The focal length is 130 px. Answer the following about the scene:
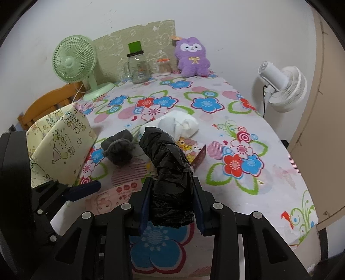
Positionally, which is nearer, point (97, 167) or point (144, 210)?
point (144, 210)

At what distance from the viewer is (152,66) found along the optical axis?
0.574 m

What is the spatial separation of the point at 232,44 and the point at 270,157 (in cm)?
63.5

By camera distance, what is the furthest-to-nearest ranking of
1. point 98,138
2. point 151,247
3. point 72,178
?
point 98,138 → point 72,178 → point 151,247

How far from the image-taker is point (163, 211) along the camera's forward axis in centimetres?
9.6

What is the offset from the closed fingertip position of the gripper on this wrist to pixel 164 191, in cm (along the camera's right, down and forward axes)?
(-0.6, -0.3, -3.2)

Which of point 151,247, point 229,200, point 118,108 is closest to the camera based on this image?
point 151,247

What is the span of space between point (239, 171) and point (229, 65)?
64.9 cm

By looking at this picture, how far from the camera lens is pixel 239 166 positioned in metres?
0.173

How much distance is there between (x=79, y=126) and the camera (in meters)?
0.205

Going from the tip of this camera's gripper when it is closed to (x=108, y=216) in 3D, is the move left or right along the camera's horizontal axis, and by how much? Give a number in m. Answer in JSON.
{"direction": "left", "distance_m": 0.042}

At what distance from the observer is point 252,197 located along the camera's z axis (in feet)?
0.450

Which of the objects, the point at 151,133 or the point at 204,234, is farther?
the point at 151,133

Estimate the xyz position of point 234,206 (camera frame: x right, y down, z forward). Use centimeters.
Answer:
(7.5, 7.0, 13.5)

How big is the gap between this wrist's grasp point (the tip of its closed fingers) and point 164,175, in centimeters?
3.1

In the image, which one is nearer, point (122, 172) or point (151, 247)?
point (151, 247)

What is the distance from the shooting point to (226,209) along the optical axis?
0.071 meters

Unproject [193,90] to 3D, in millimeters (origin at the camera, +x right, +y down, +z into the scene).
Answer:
(67, -174, 374)

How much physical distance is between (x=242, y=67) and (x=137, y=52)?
549mm

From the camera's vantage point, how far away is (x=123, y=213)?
2.75 inches

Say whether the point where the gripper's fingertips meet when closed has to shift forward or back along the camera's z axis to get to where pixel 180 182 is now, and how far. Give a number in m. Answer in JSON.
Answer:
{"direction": "back", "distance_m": 0.028}

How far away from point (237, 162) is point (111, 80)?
715 mm

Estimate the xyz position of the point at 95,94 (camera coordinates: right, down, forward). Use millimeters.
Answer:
(-336, -238, 487)

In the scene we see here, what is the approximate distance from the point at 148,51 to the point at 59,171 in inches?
24.61

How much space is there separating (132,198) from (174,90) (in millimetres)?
374

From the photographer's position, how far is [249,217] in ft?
0.218

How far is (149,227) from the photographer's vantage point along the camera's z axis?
0.132 m
